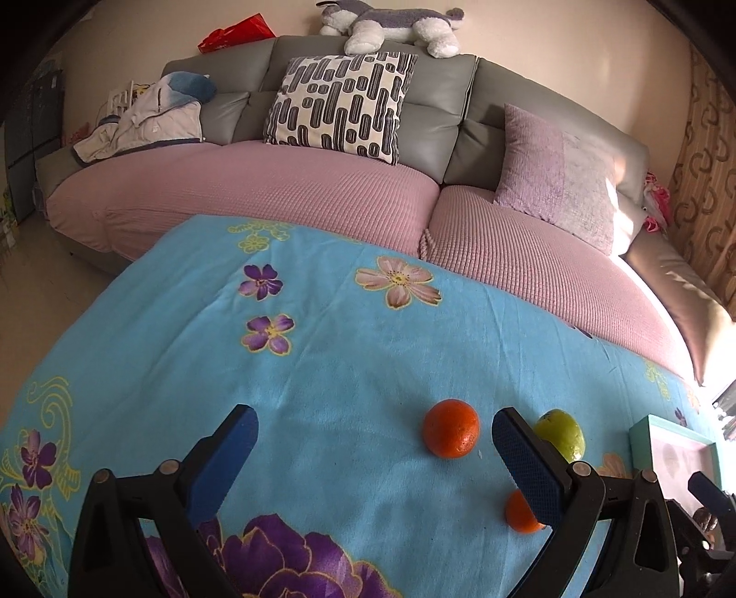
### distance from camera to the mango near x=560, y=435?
Looks like 16.3 centimetres.

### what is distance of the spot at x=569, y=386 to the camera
It's about 23.3 centimetres away.

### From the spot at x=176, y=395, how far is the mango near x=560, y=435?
Estimated: 27.5 centimetres.

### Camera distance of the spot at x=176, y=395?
I'd estimate 15.5 centimetres.

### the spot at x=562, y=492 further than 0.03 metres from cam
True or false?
true

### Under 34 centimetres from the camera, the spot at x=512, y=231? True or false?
false

